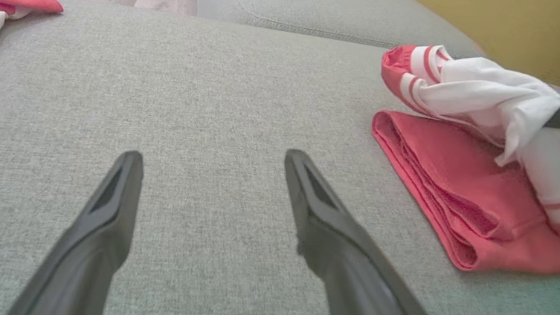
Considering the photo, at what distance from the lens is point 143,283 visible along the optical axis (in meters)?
0.154

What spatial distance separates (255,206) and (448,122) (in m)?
0.156

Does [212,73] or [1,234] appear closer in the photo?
[1,234]

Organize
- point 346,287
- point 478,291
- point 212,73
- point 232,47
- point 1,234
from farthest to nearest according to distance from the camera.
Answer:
point 232,47 → point 212,73 → point 478,291 → point 1,234 → point 346,287

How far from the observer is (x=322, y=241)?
0.085m

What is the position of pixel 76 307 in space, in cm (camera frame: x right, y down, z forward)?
(-3.5, 2.6, 5.9)

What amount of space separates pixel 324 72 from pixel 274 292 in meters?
0.235

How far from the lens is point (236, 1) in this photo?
673mm

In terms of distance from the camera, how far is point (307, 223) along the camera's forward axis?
3.45 inches

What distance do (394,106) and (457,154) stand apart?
8.4 centimetres

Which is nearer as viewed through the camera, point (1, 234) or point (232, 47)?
point (1, 234)

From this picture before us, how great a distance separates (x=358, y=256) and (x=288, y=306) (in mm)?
106

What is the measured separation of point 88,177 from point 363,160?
175 mm

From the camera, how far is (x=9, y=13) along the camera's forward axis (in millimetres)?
269

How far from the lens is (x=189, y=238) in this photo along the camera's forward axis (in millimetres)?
176

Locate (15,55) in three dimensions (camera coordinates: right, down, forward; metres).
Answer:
(-0.199, -0.077, 0.240)

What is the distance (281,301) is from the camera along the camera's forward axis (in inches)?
6.77

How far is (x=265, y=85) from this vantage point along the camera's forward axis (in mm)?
302

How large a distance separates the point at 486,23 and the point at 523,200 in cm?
78.7

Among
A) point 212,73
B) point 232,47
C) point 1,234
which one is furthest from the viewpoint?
point 232,47

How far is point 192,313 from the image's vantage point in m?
0.154

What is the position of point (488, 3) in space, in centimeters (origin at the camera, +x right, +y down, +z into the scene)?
(47.0, -35.3, 88.9)

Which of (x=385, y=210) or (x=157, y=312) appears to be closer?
(x=157, y=312)
